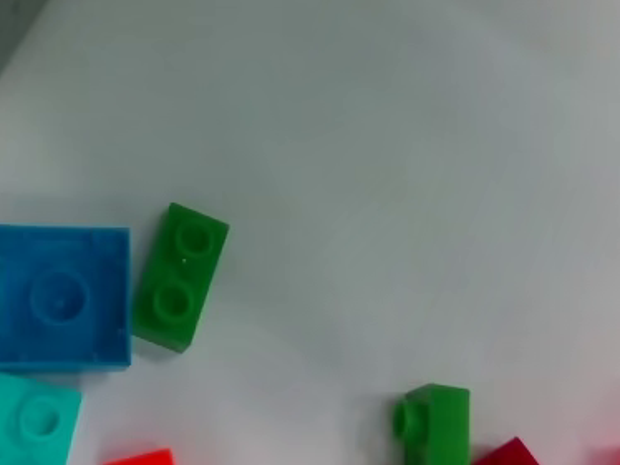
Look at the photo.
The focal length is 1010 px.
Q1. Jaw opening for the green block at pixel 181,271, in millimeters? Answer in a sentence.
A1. The true width of the green block at pixel 181,271 is 16mm.

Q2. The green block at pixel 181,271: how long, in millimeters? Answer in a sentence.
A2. In real life, the green block at pixel 181,271 is about 33mm long.

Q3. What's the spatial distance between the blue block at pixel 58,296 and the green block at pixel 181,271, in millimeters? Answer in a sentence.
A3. A string stretched from the blue block at pixel 58,296 to the green block at pixel 181,271 would measure 29mm.

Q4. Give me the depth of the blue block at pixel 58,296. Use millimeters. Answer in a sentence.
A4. The photo places the blue block at pixel 58,296 at a depth of 224mm.

